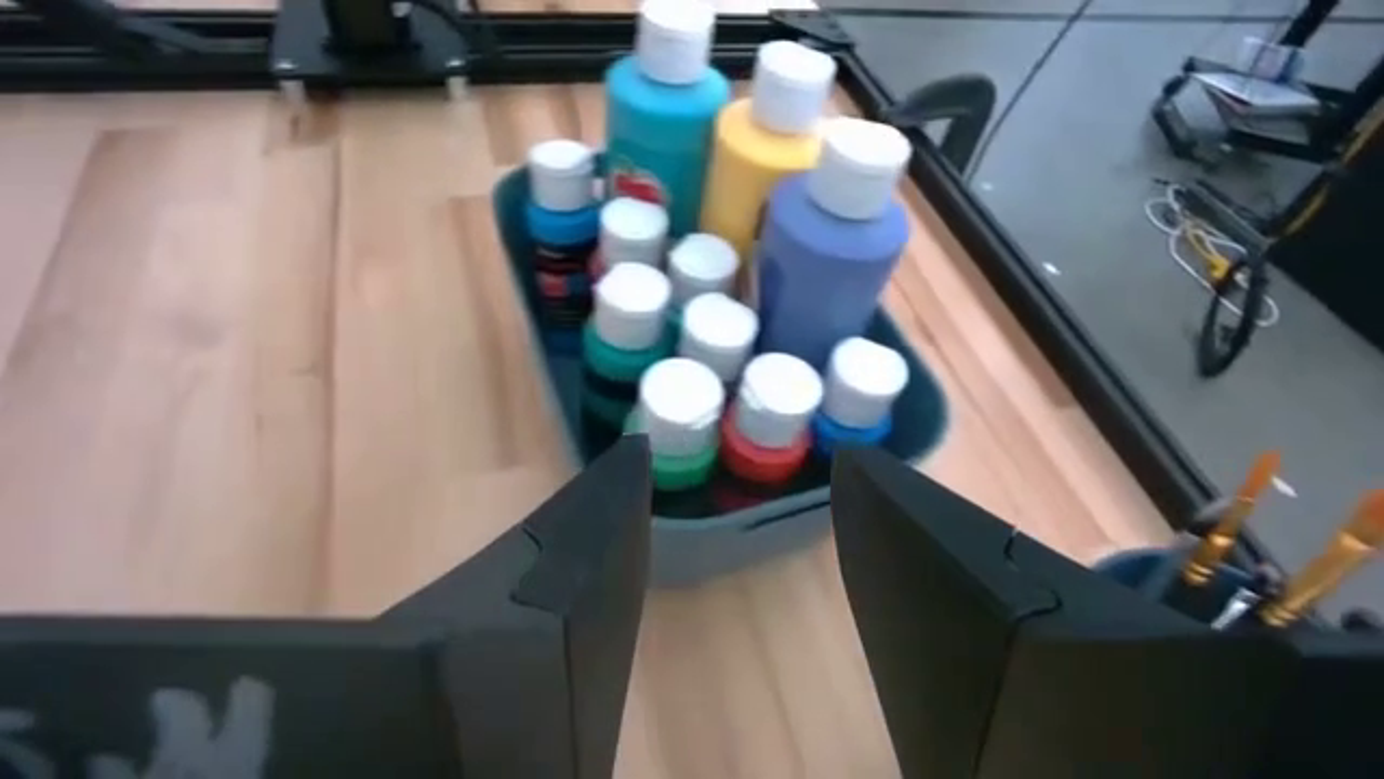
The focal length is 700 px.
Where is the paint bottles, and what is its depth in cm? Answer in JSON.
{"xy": [714, 325], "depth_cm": 24.9}
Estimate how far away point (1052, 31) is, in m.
2.900
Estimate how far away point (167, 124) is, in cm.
43.8
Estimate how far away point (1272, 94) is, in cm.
231.3
